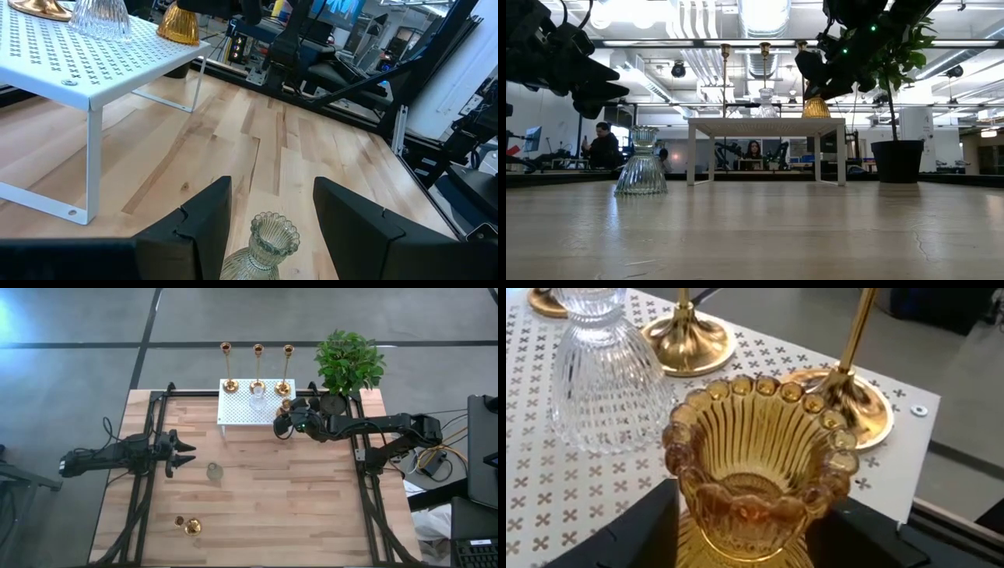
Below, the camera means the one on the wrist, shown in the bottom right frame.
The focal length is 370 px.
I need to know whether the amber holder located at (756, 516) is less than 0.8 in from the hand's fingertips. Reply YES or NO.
NO
